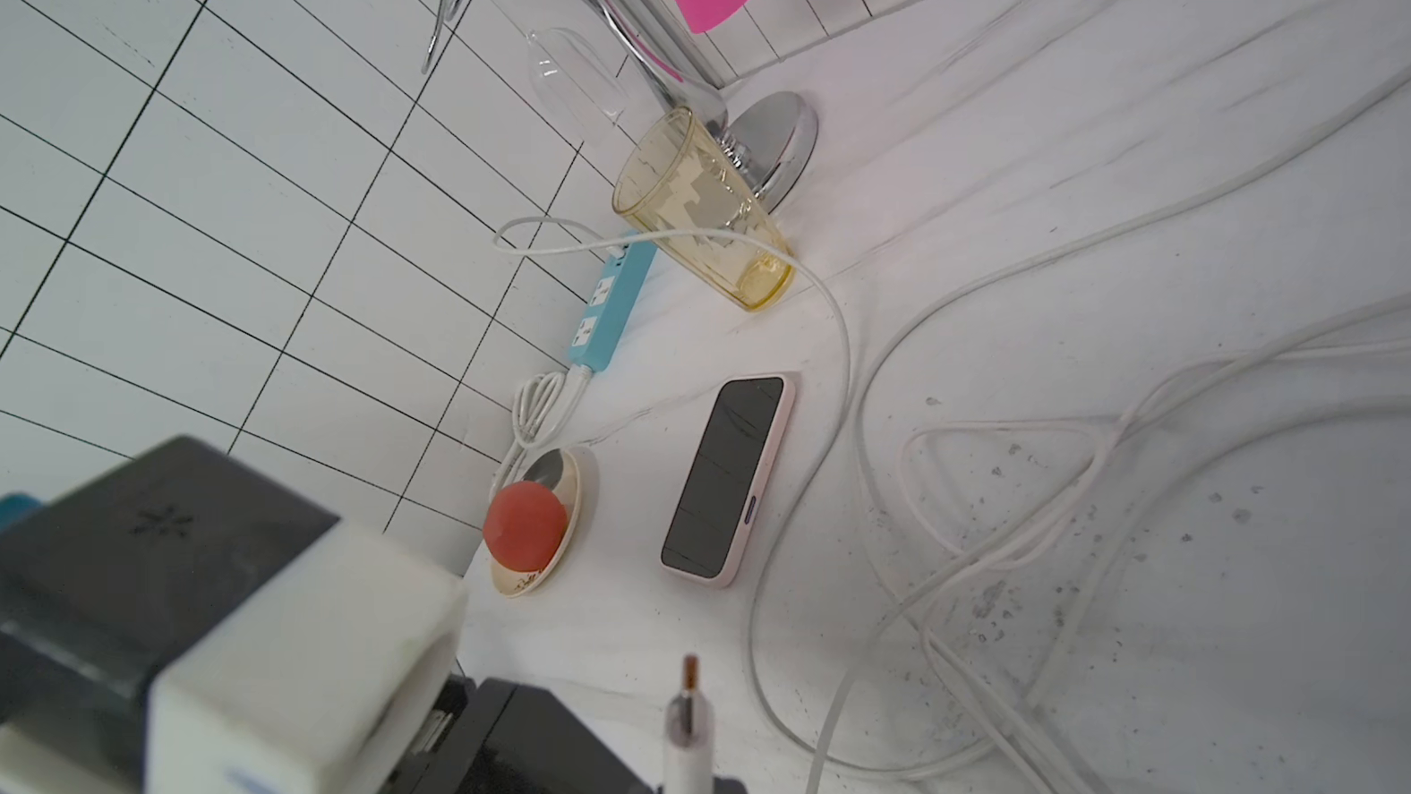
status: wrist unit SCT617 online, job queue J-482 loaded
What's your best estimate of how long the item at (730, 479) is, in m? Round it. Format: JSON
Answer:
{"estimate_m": 0.15}
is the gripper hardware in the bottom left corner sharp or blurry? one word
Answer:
Blurry
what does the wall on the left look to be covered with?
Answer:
White tiles
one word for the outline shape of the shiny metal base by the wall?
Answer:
Round
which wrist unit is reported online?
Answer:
SCT617
